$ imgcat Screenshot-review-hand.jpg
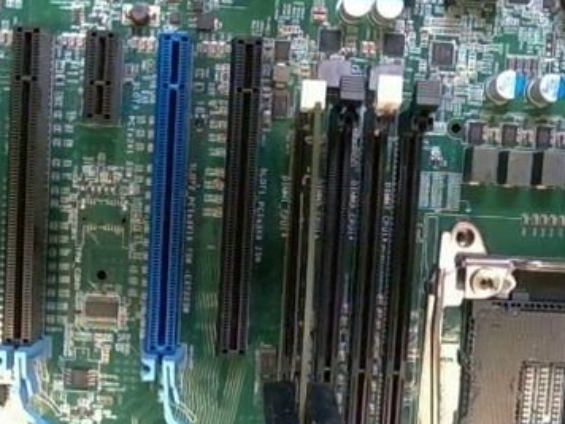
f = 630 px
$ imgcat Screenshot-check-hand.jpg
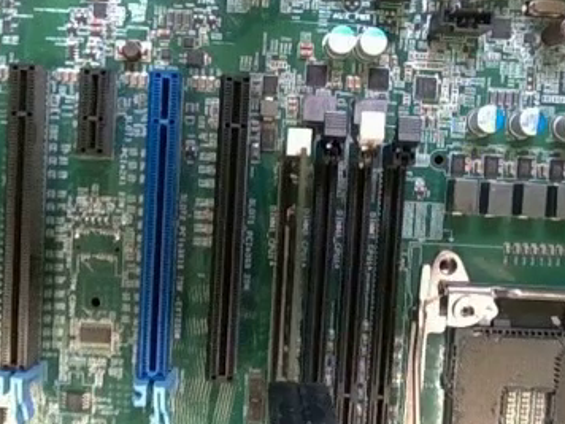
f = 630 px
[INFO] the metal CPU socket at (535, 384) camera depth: 196 mm.
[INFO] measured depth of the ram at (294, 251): 188 mm.
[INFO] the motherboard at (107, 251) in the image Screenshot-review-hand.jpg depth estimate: 181 mm.
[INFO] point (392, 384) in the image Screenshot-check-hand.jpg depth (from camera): 194 mm.
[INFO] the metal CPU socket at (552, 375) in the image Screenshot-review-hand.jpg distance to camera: 192 mm.
